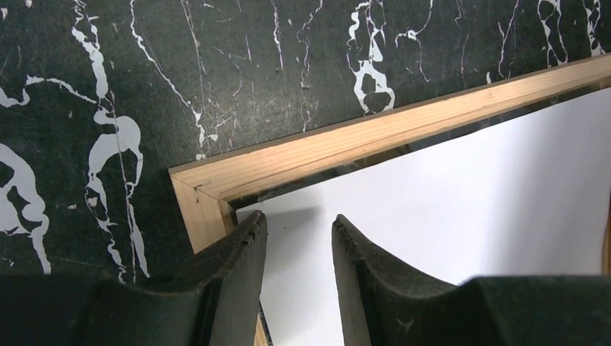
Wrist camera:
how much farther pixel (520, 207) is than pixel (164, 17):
3.7 inches
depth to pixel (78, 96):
4.9 inches
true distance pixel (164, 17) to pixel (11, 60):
2.2 inches
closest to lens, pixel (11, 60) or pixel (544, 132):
pixel (11, 60)
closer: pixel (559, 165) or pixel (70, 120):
pixel (70, 120)
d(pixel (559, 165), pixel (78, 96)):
11.4 inches
